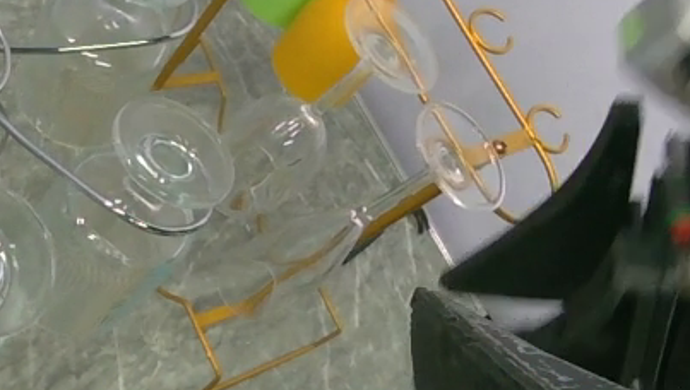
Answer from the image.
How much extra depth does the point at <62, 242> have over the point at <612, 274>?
1.6 inches
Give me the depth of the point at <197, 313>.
26.0 inches
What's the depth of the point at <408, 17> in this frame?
18.6 inches
